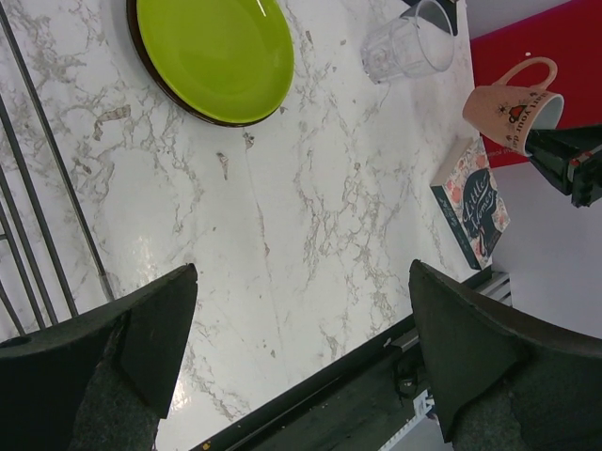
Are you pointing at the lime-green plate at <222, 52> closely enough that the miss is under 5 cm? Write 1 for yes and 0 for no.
0

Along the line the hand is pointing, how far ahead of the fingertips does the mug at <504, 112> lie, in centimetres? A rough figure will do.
~27 cm

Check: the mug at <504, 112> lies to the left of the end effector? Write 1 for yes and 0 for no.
0

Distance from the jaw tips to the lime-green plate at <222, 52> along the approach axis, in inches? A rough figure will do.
~10 in

